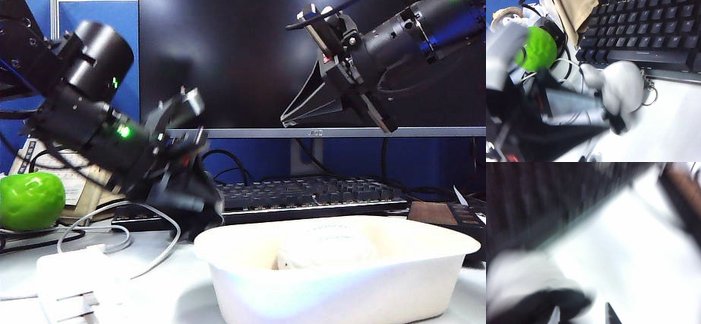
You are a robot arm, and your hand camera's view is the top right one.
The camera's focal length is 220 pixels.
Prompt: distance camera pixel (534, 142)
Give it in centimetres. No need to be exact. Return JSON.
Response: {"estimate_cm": 20}

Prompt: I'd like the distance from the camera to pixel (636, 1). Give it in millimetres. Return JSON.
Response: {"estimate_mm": 293}

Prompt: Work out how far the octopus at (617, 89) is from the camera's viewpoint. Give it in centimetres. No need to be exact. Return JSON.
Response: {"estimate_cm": 23}

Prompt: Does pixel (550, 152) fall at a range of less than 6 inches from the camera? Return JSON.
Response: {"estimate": false}

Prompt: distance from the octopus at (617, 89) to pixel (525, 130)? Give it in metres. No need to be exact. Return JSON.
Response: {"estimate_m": 0.10}

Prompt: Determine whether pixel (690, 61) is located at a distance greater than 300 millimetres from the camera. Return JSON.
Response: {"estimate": false}

